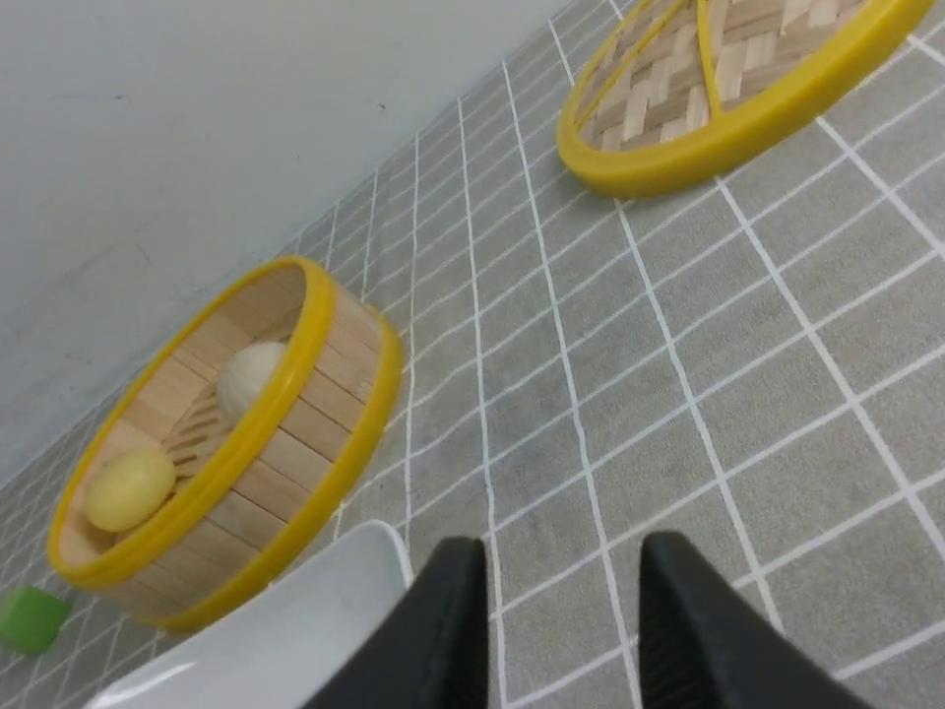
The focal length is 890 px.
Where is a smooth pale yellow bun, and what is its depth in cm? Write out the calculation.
Location: (130, 485)
Edge pixels: (93, 524), (164, 453)
Span in the image = sqrt((164 - 93)**2 + (524 - 453)**2) = 100 px
True span ~ 6.4 cm
Depth = focal length * true span / span in the image = 890 * 6.4 / 100 = 57.0 cm
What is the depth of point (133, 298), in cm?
85.9
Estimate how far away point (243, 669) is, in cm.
40.8
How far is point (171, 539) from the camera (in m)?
0.425
